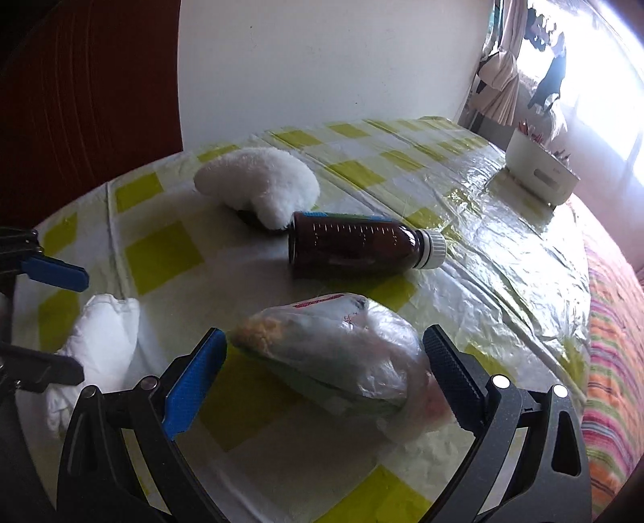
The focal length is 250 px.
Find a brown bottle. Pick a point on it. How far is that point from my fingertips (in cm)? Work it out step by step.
Where the fingertips would meet: at (326, 331), depth ≈ 12.9 cm
Brown bottle: at (325, 244), depth ≈ 13.8 cm
Ahead = object depth − fingertip depth = 13.8 − 12.9 = 0.9 cm
Right of the fingertips ≈ 0.0 cm
Down from the fingertips ≈ -4.7 cm
Total distance = √(ahead² + right² + down²) = √(0.9² + 0.0² + (-4.7)²) = 4.8 cm
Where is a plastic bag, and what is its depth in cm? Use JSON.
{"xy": [345, 351], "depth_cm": 8.7}
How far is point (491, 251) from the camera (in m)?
0.224
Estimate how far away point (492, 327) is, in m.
0.159
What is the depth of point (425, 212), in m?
0.244
